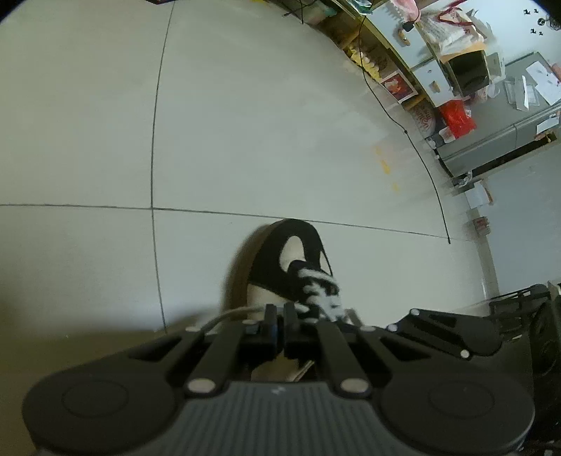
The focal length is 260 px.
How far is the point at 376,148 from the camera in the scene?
67.2cm

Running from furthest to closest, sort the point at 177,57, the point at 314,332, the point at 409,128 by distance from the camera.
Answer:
the point at 409,128 > the point at 177,57 > the point at 314,332

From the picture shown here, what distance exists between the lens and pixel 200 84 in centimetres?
30.1

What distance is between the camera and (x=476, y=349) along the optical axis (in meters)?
0.144

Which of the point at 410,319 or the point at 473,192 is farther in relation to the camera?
the point at 473,192

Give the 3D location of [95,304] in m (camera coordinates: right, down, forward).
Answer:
(-0.137, 0.043, 0.158)

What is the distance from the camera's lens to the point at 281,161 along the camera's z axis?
0.356 m

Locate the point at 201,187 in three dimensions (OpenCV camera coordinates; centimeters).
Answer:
(-7.9, -6.1, 25.6)

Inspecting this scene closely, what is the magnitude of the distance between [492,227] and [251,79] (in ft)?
12.083

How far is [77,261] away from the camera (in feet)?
0.515

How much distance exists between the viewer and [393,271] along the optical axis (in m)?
0.486

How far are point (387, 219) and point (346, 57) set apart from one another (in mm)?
925

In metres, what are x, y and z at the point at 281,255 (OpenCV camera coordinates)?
(0.003, 0.008, 0.236)

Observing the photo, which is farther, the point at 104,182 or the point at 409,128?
the point at 409,128

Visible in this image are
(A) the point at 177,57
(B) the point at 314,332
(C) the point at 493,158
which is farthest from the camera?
(C) the point at 493,158

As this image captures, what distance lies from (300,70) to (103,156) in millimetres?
534

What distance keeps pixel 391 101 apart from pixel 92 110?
1.489 m

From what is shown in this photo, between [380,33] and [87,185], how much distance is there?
1274 millimetres

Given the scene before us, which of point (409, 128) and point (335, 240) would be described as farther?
point (409, 128)

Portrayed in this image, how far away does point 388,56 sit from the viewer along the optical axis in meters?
1.083

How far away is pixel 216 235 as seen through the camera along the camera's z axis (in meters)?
0.251

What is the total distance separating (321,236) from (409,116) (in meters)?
1.666

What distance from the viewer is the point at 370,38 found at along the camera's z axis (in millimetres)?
1000
